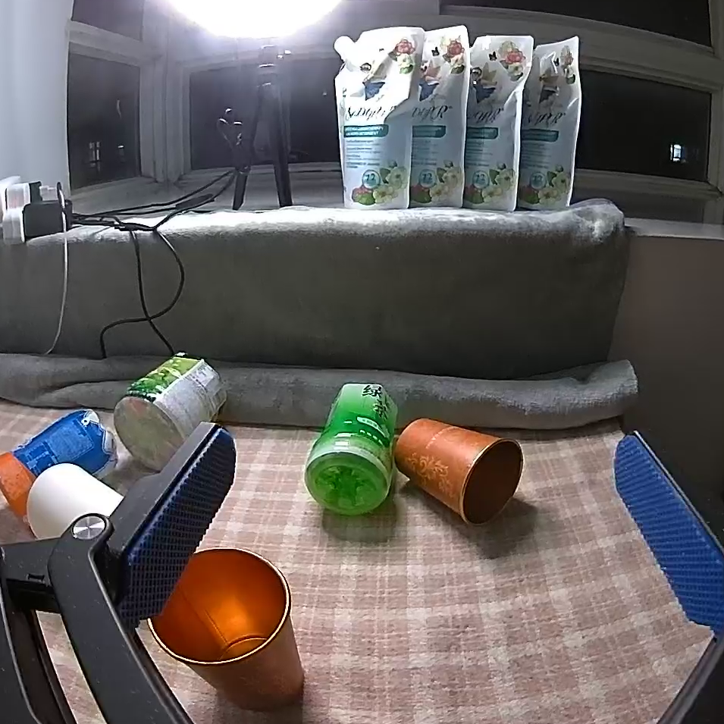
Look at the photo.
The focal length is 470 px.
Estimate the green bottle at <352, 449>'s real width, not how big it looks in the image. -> 6.1 centimeters.
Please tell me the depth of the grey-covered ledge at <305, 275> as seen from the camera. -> 44.4 centimeters.
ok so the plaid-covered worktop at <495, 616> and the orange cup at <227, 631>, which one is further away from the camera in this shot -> The plaid-covered worktop.
